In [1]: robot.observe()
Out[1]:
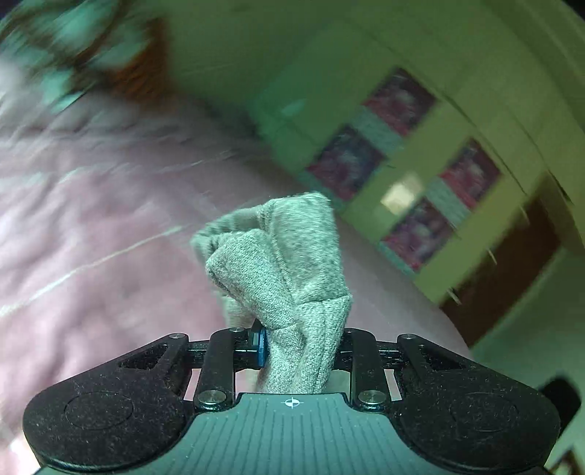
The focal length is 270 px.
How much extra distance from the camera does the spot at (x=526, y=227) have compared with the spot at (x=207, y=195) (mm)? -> 1697
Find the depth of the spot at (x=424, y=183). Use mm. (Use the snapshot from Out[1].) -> 1913
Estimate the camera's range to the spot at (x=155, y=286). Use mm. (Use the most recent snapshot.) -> 245
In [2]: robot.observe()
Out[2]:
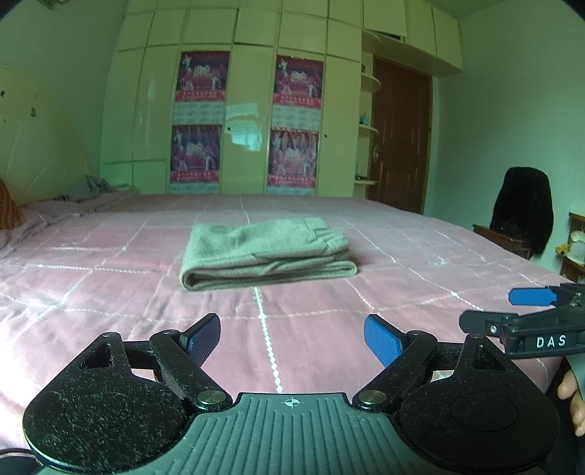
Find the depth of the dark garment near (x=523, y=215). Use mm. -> 1859
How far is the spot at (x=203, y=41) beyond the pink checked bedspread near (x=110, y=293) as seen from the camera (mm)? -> 1278
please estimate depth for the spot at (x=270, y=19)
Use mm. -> 1796
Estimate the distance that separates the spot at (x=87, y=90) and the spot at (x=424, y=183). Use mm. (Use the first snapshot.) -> 2097
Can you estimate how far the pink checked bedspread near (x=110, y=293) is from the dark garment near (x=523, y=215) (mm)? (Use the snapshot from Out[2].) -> 2841
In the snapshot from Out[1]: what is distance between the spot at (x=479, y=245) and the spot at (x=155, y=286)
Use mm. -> 2428
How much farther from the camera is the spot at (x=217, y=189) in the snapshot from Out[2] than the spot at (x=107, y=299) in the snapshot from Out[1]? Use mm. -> 1994
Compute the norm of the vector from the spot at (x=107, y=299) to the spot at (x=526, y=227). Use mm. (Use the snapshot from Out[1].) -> 3340
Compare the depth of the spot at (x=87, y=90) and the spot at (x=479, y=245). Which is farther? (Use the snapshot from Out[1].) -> spot at (x=479, y=245)
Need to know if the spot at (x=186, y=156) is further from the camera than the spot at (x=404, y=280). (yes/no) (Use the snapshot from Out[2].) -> yes
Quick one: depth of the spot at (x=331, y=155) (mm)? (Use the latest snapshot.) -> 2360
